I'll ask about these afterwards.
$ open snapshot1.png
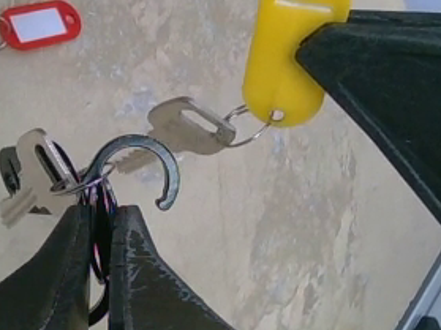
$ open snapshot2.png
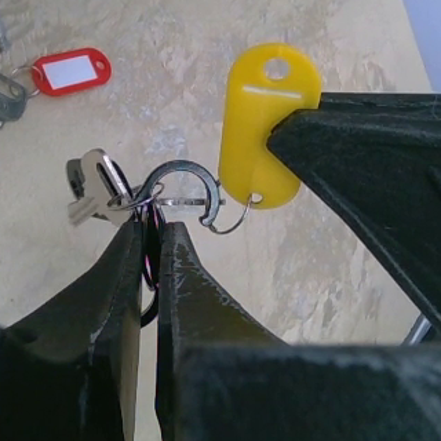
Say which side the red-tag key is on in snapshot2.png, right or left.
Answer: left
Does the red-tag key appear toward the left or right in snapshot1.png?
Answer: left
